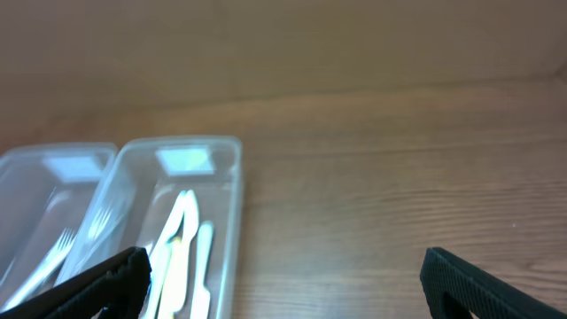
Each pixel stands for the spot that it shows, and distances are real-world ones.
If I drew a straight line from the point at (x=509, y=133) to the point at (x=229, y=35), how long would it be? 52.8 cm.
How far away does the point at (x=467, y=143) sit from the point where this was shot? 50.4 cm.
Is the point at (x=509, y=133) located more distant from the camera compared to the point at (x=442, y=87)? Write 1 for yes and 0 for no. 0
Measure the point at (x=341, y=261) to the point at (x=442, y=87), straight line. 43.3 cm.
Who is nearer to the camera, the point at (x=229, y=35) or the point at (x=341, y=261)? The point at (x=341, y=261).
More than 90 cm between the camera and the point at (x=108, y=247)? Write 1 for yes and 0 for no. 0
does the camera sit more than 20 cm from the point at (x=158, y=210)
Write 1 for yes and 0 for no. 1
